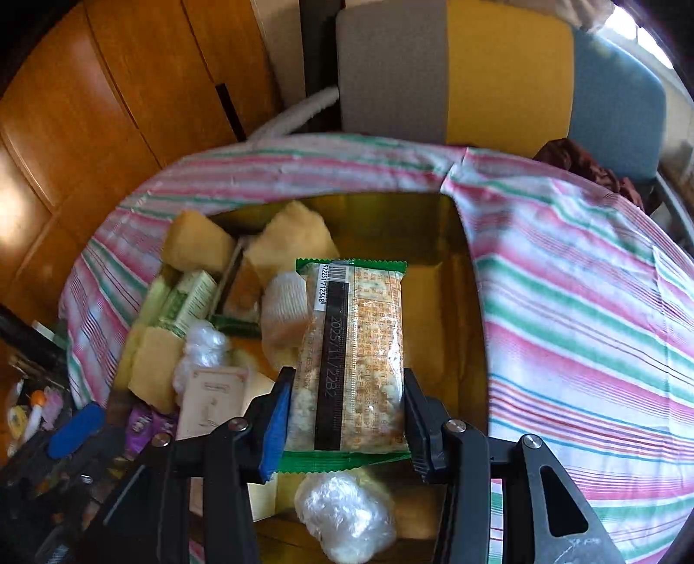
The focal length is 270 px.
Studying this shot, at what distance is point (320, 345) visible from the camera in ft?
0.360

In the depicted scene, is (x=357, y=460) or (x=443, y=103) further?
(x=443, y=103)

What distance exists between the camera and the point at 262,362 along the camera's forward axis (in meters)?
0.207

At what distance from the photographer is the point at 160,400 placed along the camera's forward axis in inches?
6.59

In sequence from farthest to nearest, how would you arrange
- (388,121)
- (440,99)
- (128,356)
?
(388,121) > (440,99) > (128,356)

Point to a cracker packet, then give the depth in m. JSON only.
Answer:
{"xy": [355, 347], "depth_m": 0.109}

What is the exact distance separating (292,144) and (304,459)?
464mm

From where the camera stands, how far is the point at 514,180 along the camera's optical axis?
0.855 feet

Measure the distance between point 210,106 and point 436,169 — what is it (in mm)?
1018

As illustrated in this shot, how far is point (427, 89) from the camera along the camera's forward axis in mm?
580

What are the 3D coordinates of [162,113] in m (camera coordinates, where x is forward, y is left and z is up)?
(0.592, 0.652, 0.676)

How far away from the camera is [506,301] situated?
7.47 inches

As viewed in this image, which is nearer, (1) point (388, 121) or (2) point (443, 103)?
(2) point (443, 103)

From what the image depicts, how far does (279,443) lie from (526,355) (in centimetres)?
18.1

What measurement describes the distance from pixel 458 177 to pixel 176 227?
12.80 inches

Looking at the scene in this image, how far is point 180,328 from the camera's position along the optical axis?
8.19 inches

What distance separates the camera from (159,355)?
184mm

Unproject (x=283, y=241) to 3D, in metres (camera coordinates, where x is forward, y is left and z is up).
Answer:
(0.193, 0.046, 0.047)
